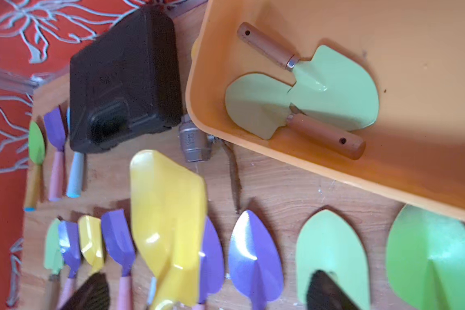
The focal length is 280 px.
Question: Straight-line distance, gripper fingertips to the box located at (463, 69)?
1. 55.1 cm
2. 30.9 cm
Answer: 2

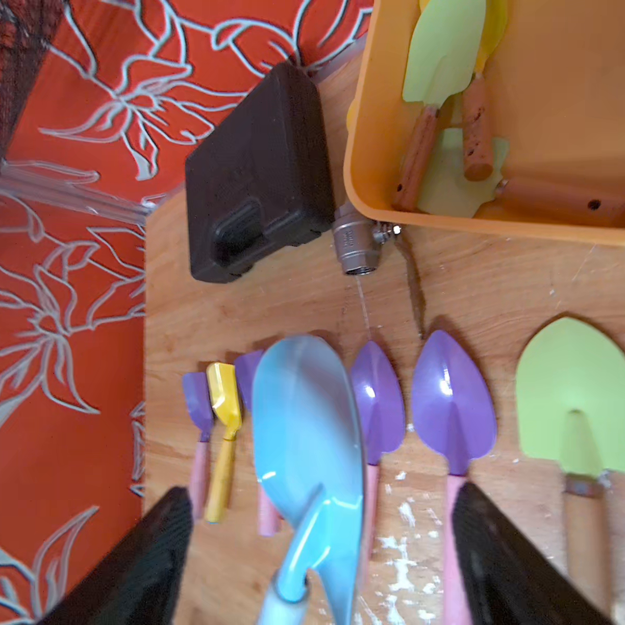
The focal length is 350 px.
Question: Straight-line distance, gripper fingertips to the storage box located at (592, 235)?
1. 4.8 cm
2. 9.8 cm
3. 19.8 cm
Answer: 3

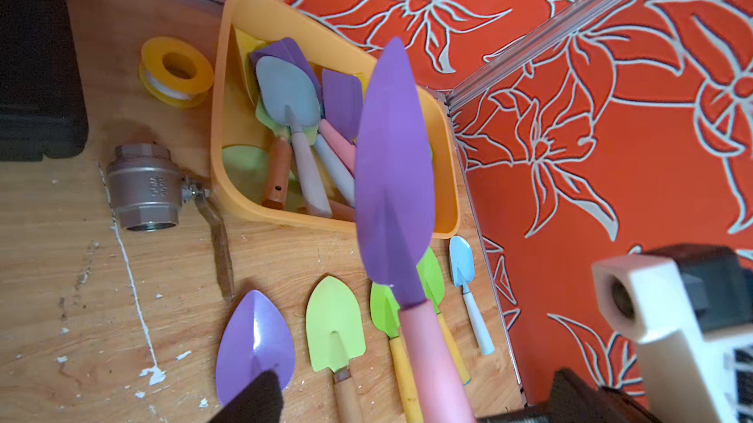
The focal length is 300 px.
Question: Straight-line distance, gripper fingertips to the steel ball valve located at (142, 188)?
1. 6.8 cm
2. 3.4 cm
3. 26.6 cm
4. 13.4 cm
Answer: 3

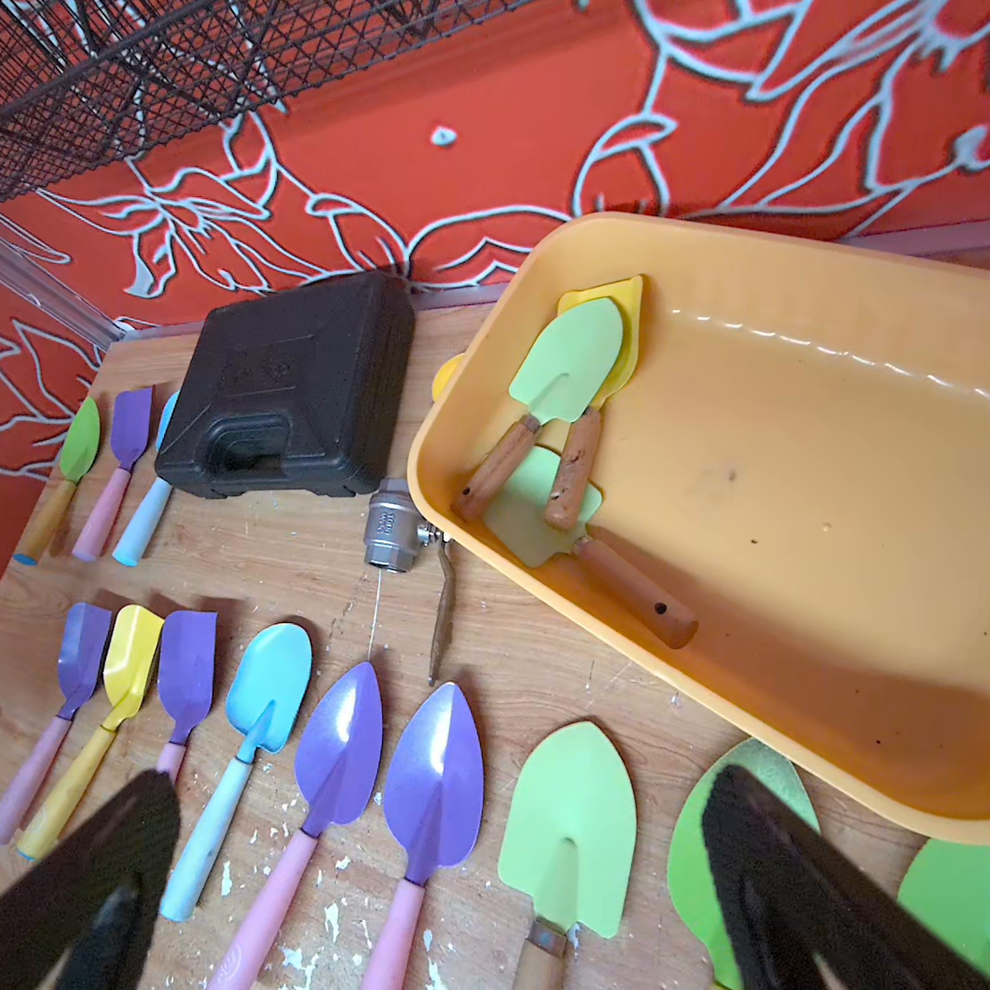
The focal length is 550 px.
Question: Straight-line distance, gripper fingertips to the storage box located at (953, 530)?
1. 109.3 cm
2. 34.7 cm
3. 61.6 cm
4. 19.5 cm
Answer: 2

